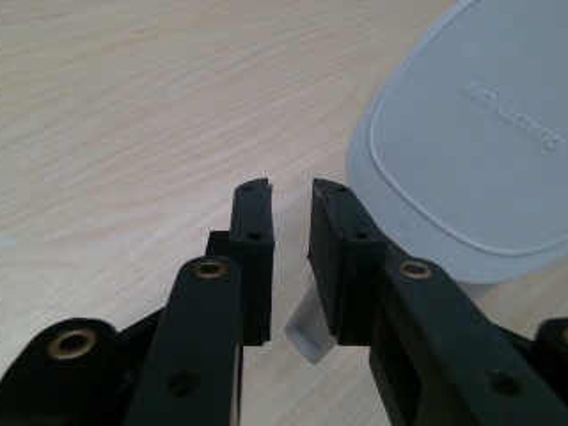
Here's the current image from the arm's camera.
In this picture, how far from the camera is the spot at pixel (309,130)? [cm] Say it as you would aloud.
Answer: thirty-one centimetres
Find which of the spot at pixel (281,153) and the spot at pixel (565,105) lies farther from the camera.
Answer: the spot at pixel (281,153)
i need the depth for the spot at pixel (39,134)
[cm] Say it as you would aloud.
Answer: twenty-six centimetres
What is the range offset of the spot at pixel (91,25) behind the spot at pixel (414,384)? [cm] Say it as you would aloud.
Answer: twenty-seven centimetres
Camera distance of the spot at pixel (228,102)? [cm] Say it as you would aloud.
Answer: thirty-one centimetres
